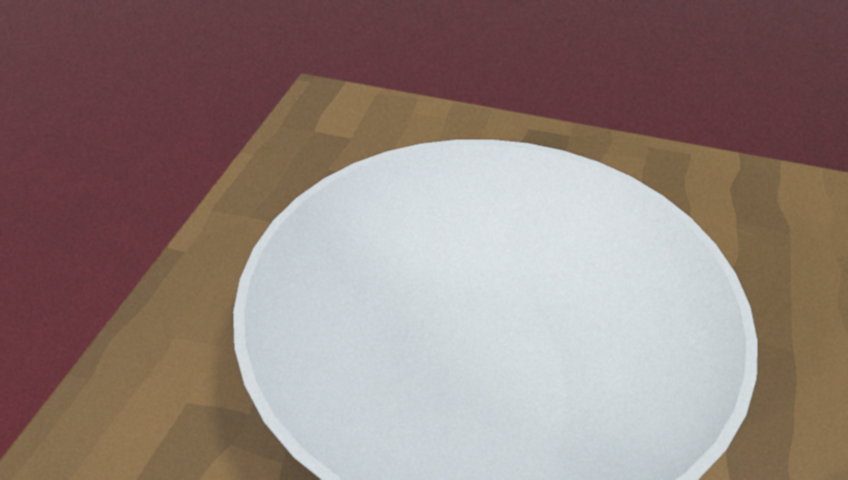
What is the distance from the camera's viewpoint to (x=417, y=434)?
237 millimetres

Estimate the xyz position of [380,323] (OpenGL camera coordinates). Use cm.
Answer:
(-1.5, -2.9, -26.9)

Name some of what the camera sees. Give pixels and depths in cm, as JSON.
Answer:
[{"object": "bowl", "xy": [493, 322], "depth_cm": 27.0}]

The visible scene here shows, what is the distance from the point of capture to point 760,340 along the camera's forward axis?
0.271 metres

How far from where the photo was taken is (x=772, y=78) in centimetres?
185.2

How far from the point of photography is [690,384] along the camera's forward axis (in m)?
0.232

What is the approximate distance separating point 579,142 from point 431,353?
143 millimetres

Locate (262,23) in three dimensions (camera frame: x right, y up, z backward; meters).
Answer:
(-0.423, 0.567, -2.011)

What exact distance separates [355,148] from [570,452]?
0.173 metres

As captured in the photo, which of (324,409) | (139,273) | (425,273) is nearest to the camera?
(324,409)

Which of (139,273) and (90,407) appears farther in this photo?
(139,273)

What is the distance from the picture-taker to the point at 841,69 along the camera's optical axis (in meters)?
1.886

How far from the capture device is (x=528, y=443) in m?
0.236

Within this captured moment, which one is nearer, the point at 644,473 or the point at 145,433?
the point at 644,473

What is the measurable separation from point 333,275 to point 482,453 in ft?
0.263

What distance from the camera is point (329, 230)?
27.1cm

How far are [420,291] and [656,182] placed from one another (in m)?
0.123

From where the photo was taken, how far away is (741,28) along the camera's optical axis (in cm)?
202.6
